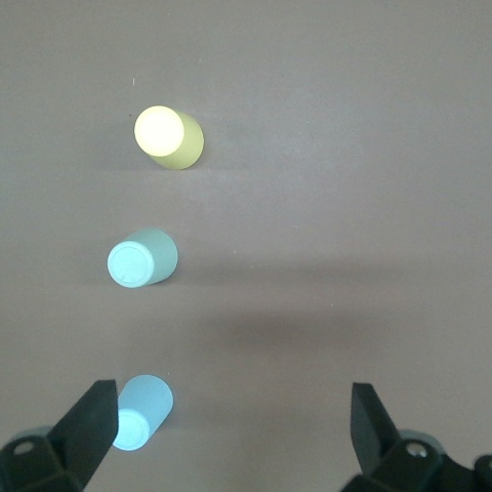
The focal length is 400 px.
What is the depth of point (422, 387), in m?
0.569
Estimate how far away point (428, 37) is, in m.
0.509
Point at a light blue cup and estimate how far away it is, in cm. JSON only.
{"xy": [142, 411], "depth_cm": 50.3}
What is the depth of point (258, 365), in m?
0.569
